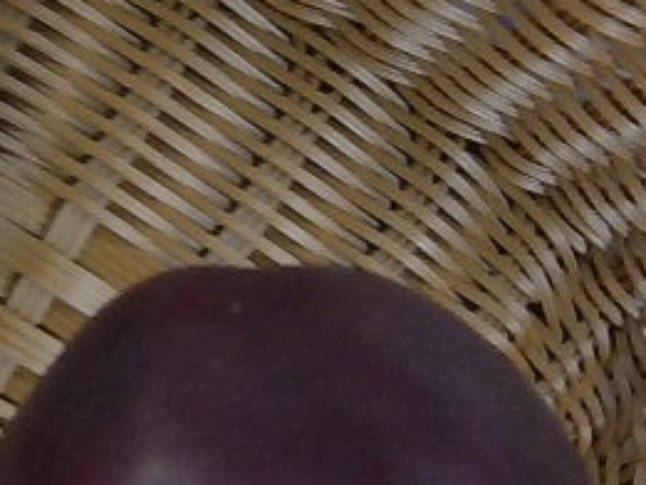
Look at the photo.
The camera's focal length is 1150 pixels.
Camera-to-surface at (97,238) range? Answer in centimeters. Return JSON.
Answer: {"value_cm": 24.9}
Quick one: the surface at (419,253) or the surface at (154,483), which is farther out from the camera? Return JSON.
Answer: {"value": "surface at (419,253)"}
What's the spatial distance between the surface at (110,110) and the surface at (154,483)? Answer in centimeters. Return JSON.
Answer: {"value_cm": 12.8}
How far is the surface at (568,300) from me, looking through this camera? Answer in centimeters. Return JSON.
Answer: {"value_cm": 27.4}
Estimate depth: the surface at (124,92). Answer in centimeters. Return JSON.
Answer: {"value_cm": 24.7}
